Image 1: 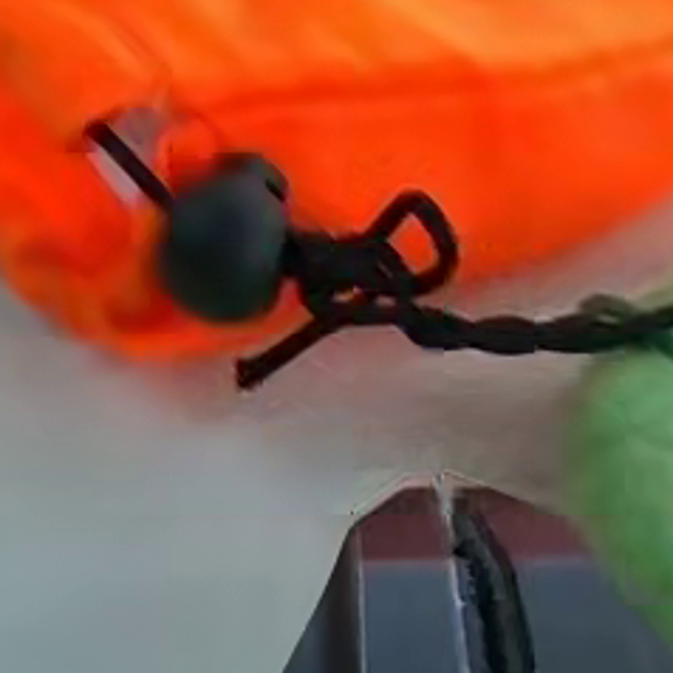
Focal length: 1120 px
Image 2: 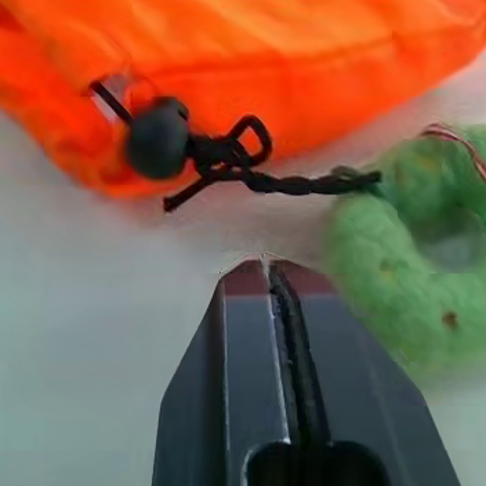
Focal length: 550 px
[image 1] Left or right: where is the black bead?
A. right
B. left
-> B
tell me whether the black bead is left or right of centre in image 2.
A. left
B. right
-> A
